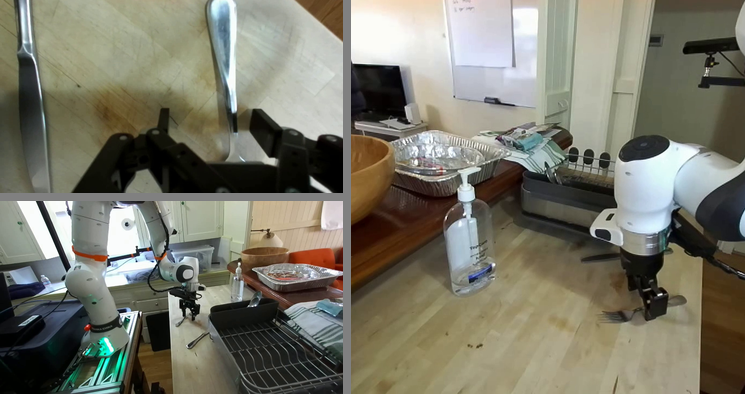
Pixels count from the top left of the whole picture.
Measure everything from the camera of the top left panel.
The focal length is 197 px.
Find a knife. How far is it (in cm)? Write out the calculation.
Location: (31, 102)
Opposite edges: (19, 98), (42, 95)
Apparent span = √((42 − 19)² + (98 − 95)²) = 23 px
Actual span ≈ 2.1 cm
Depth = focal length × actual span ÷ apparent span = 197 × 2.1 ÷ 23 = 18.0 cm
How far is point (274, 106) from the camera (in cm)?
16.3
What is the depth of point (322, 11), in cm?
15.0
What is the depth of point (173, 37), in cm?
15.8
